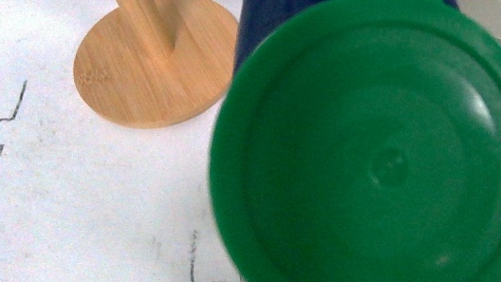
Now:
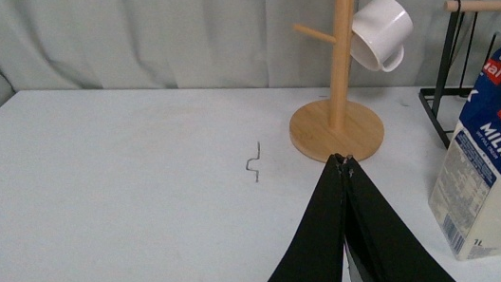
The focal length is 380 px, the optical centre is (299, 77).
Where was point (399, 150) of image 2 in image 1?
hidden
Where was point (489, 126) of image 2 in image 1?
hidden
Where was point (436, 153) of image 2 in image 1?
hidden
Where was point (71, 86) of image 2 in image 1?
out of view
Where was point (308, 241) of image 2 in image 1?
on the gripper
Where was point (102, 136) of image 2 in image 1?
out of view
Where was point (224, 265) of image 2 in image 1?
out of view
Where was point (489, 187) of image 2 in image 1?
out of view
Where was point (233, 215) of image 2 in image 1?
out of view
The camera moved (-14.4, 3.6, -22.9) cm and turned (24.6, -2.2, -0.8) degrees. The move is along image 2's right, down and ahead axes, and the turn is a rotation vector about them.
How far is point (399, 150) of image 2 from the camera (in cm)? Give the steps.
Match in image 1: hidden, so can't triangulate
Depth ~ 48.1 cm
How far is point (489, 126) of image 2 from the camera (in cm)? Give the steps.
Match in image 1: hidden, so can't triangulate
Depth ~ 31.6 cm
